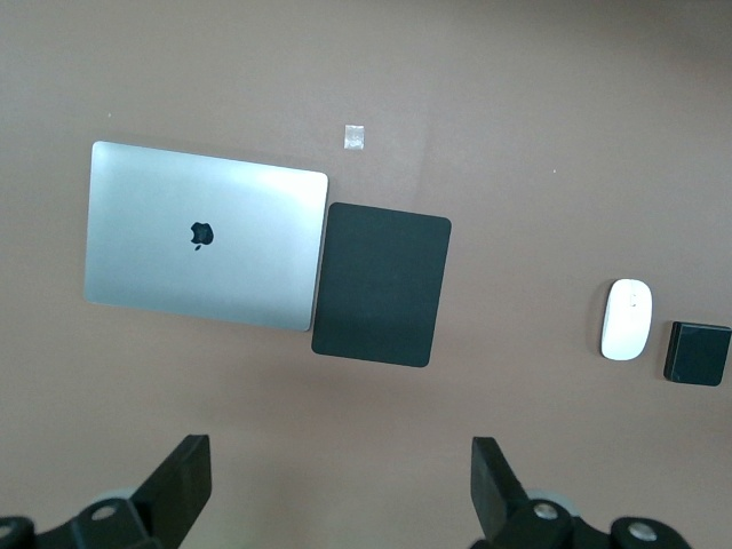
Give me the depth of the phone @ (x=698, y=352). A rough figure will do. Tell me briefly.
Around 603 mm.

Guess how far the spot at pixel (x=235, y=150) is from the lens. A rough figure will do. Tell me briefly.
Roughly 571 mm.

Estimate how far the mouse @ (x=627, y=319) lies from the phone @ (x=698, y=352) in the physical scene. A rough figure will do. Answer in a sentence.
My estimate is 120 mm.

How far apart are the spot at pixel (x=262, y=467) and the spot at pixel (x=307, y=501) in real space, point to point? A rough figure will do. Answer in a sentence.
I'd say 83 mm.

